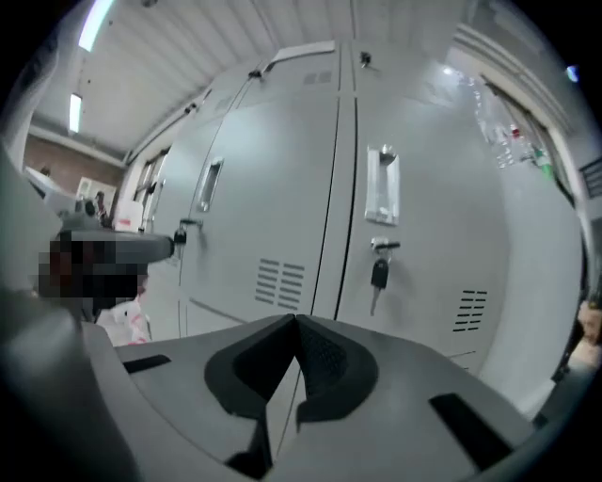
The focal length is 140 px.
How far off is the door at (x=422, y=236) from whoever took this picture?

5.6 in

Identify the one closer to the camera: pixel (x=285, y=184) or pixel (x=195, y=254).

pixel (x=285, y=184)

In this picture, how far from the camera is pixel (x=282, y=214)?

7.8 in

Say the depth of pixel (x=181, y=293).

9.9 in

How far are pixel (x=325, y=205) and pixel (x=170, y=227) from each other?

14.3 in

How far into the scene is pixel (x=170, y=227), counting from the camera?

11.2 in

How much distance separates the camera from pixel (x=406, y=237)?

5.8 in

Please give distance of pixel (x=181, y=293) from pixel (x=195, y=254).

4.1 in

